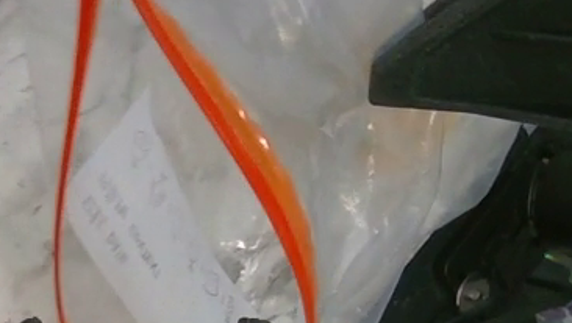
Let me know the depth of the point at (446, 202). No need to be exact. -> 40cm.
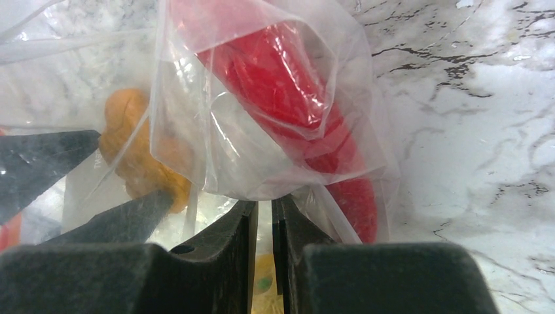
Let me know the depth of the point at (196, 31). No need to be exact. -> 12cm.
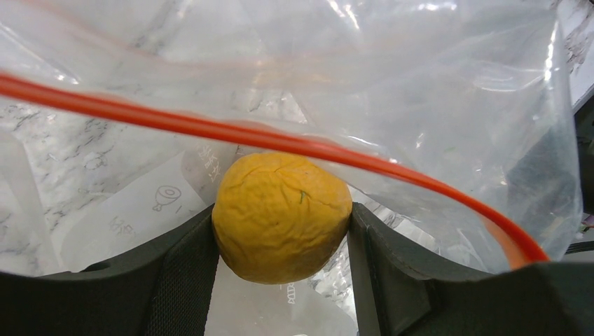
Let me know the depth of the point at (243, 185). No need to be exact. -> 11cm.
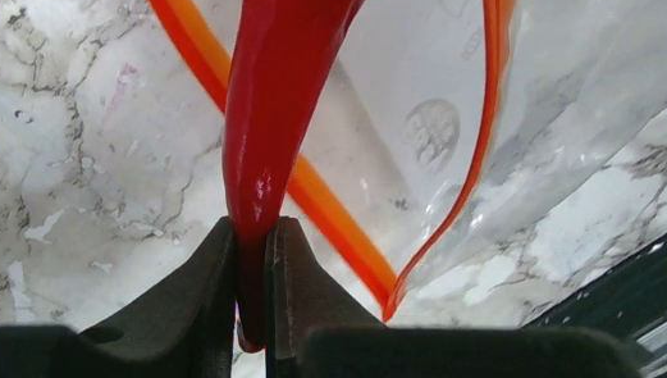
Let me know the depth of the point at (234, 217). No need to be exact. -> 13cm.
